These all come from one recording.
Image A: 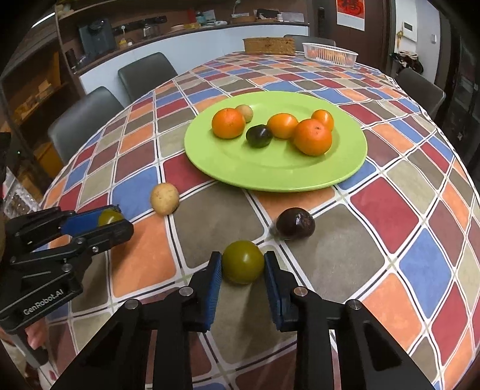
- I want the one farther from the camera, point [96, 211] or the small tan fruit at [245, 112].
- the small tan fruit at [245, 112]
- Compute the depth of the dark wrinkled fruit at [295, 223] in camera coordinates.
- 12.2 cm
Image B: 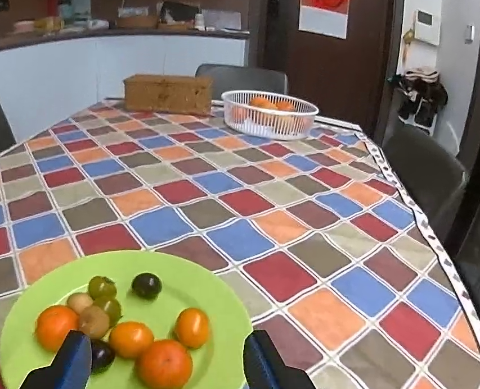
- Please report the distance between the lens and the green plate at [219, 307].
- 30.9 cm
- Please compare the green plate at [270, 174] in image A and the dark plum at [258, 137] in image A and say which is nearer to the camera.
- the green plate
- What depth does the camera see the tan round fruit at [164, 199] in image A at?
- 14.8 cm
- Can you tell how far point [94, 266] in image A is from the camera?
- 13.6 cm
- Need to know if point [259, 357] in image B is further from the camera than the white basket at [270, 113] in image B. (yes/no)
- no
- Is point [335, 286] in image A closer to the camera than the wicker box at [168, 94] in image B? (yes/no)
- yes
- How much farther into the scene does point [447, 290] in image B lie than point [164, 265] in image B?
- 5.8 cm
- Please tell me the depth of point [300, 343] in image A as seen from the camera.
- 5.2 cm
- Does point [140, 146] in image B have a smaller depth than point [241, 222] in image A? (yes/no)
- no
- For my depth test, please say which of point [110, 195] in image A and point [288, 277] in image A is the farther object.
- point [110, 195] in image A
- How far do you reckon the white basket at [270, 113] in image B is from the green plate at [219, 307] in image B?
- 58.4 cm
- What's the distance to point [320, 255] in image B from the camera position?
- 43.7 cm
